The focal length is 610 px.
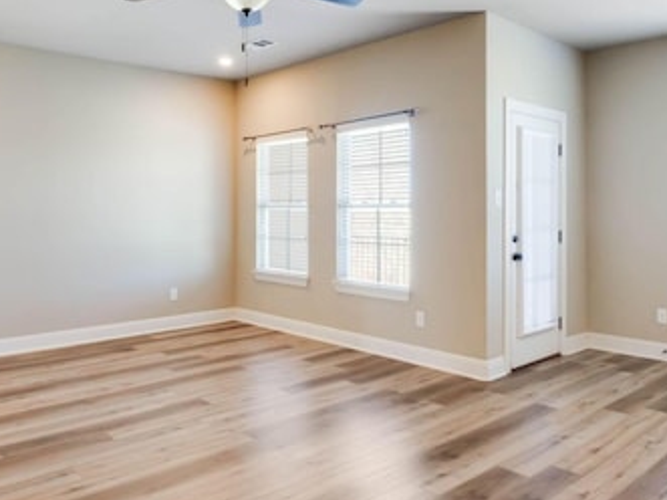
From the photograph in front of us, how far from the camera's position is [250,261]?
6998mm

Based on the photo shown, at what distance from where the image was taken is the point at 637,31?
4.92 metres

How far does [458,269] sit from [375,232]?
1.01 metres

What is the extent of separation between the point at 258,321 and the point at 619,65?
4.48 m

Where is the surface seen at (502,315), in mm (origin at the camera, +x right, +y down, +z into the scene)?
(1326, 501, 4805)

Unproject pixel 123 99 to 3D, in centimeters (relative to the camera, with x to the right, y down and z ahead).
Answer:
(-212, -153, 620)

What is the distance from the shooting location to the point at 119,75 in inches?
243

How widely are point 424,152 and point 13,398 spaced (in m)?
3.53

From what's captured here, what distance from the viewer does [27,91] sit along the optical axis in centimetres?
560

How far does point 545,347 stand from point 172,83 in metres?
4.58

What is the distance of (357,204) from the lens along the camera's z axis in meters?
5.77

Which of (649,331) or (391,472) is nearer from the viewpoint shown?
(391,472)

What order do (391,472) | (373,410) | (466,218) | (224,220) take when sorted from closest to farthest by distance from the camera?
(391,472)
(373,410)
(466,218)
(224,220)

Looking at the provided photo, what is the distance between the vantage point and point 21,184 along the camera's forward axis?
18.5ft

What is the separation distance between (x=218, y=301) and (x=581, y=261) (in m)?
3.91

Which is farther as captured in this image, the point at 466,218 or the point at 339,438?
the point at 466,218

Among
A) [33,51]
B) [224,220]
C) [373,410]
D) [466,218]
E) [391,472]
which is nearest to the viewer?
[391,472]

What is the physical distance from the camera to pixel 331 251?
19.7 ft

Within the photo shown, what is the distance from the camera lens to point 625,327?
550 cm

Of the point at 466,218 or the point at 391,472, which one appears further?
the point at 466,218

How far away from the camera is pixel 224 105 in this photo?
6.98 meters

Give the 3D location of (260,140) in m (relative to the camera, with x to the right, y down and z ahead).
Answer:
(-0.80, -1.23, 6.75)

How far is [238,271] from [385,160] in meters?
2.55
